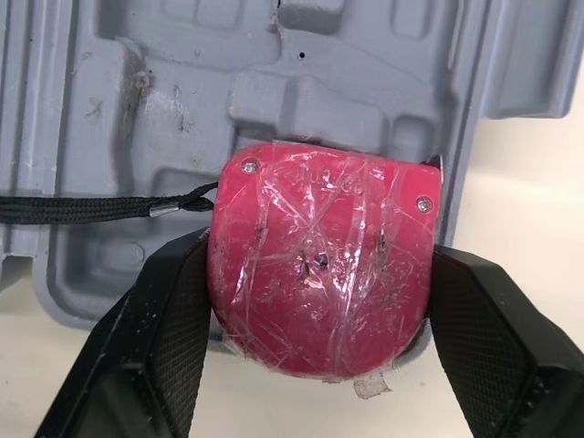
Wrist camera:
[request] How much distance separates the camera from the red tape measure at x=319, y=282, in millimetres? Answer in a sentence.
[reply] The camera depth at the red tape measure at x=319, y=282 is 83mm.
[request] Say the depth of the surface at x=107, y=49. [millimetres] Answer in a sentence.
[reply] The depth of the surface at x=107, y=49 is 100mm.
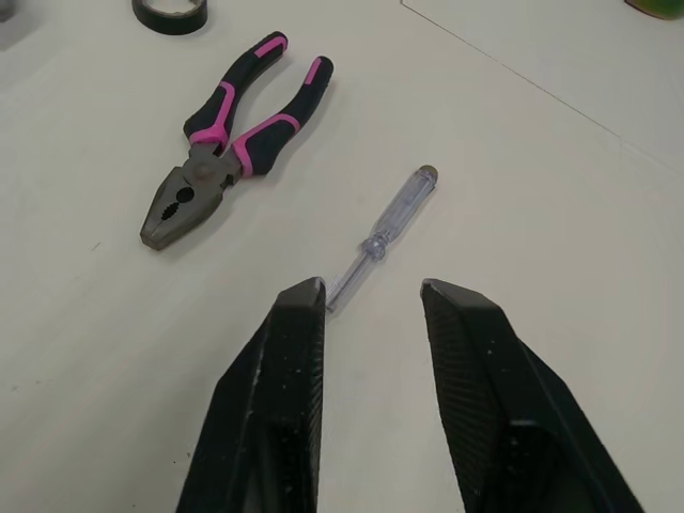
[request] How much distance separates the camera from the surface at x=666, y=175, in millimetres? Answer in a sentence.
[reply] The camera depth at the surface at x=666, y=175 is 321mm.
[request] Say the depth of the surface at x=313, y=135. [millimetres] Answer in a sentence.
[reply] The depth of the surface at x=313, y=135 is 239mm.
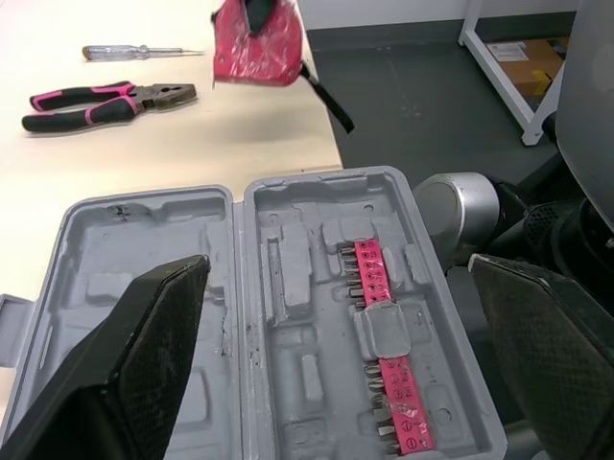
[request] How much distance separates the camera from the pink bit strip at x=402, y=396, in millimetres? Answer in a sentence.
[reply] The camera depth at the pink bit strip at x=402, y=396 is 197mm.
[request] Say the depth of the surface at x=153, y=122. [millimetres] Answer in a sentence.
[reply] The depth of the surface at x=153, y=122 is 353mm.
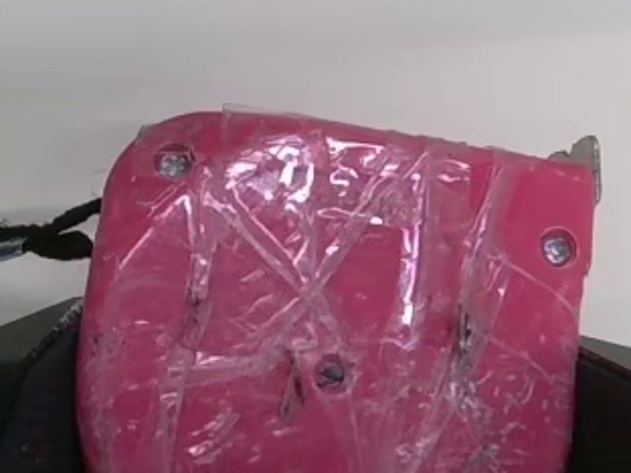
[request] How much distance separates the camera from the tape measure at x=324, y=383, in millimetres? Answer in a sentence.
[reply] The camera depth at the tape measure at x=324, y=383 is 83mm.
[request] Say the depth of the surface at x=326, y=259. [millimetres] Answer in a sentence.
[reply] The depth of the surface at x=326, y=259 is 87mm.
